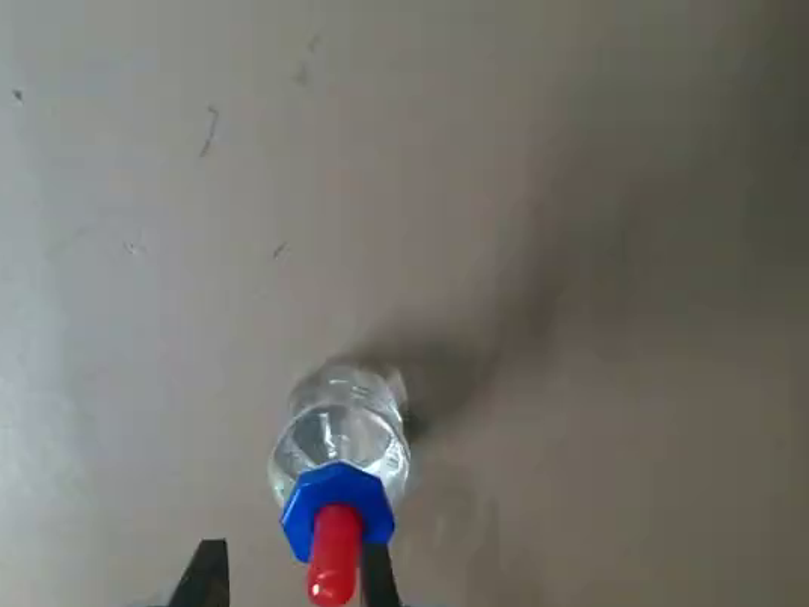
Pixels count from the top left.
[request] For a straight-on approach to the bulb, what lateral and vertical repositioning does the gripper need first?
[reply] 1.0 centimetres right, 0.0 centimetres up
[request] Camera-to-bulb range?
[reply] approximately 16.5 centimetres
